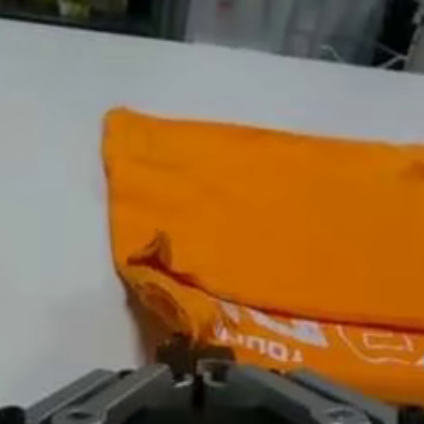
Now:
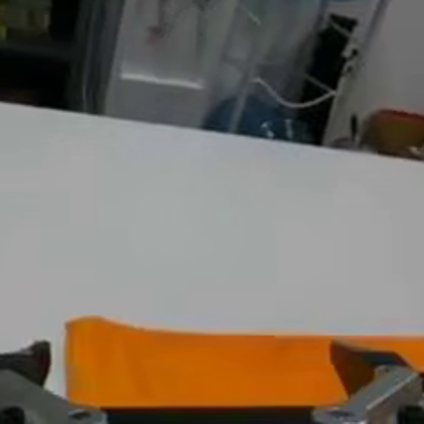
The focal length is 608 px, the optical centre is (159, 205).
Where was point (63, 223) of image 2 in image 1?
[123, 98]
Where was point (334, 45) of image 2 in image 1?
[404, 12]
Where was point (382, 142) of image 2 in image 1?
out of view
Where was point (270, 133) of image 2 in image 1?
hidden
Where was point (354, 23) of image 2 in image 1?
out of view
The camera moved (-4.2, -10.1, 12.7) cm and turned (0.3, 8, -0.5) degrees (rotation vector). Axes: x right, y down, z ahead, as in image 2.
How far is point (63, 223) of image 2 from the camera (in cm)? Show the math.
Match in image 1: (123, 98)
Lens distortion: small
Without the rotation = (123, 98) rotated by (-0.3, -8, 0.5) degrees = (38, 99)
Disparity in y = 99 − 223 = -124 px
Pixels from centre = 99 − 205 = -106 px
Depth = (focal length × move down − pixels from centre × move ahead) / disparity = (608 × (-10.1) − (-106) × 12.7) / (-124) = (-6140.8 − (-1346.2)) / (-124) = -4794.6 / (-124) = 38.7 cm
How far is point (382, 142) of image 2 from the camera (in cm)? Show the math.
Match in image 1: out of view, so can't triangulate
Estimated depth ≈ 218.2 cm
